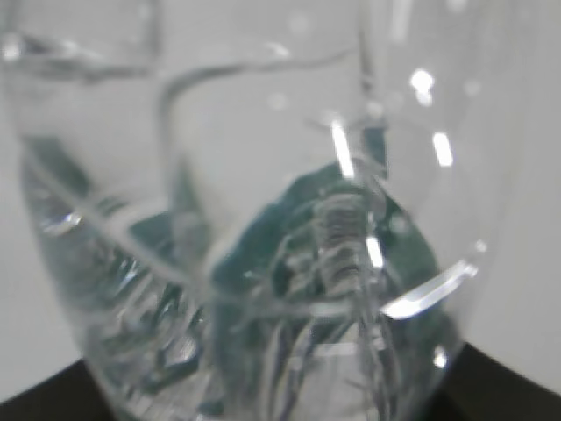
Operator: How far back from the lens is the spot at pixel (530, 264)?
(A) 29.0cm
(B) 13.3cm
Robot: A
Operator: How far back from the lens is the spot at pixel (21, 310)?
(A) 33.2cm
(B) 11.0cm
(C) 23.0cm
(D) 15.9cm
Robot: A
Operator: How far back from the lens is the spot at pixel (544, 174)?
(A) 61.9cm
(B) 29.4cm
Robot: B
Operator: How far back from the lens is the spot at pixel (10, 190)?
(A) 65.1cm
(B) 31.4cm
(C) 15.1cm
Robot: B
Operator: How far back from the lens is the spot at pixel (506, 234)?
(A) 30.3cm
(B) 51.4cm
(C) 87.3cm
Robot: A
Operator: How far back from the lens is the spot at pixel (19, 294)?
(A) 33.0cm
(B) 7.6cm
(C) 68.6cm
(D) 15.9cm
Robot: A
